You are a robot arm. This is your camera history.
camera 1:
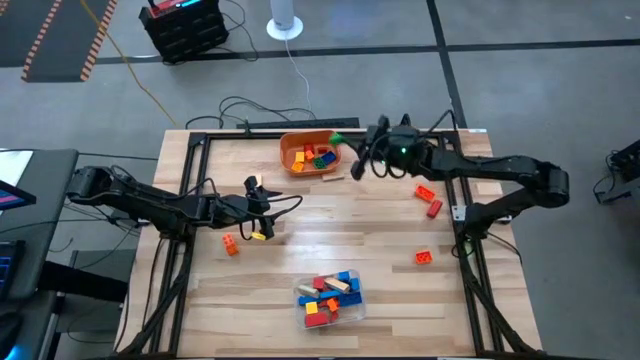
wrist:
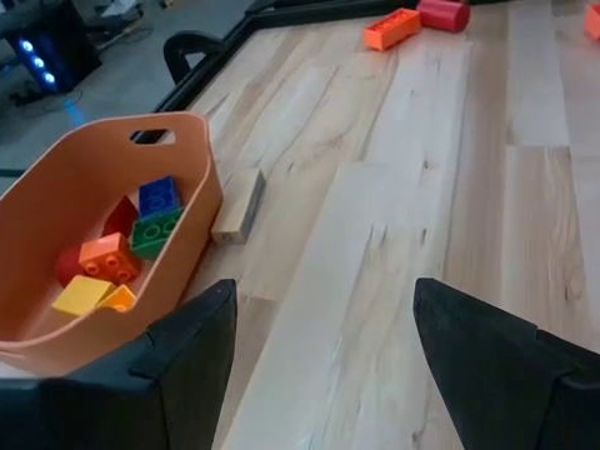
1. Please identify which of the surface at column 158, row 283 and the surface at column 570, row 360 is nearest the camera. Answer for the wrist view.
the surface at column 570, row 360
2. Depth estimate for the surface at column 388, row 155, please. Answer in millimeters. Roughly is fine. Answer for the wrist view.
about 353 mm
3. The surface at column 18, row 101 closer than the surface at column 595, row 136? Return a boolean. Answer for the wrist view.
false
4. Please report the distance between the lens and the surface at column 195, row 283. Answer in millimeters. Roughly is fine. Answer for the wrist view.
about 299 mm
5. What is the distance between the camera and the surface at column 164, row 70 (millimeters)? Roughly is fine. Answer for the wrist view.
about 2809 mm
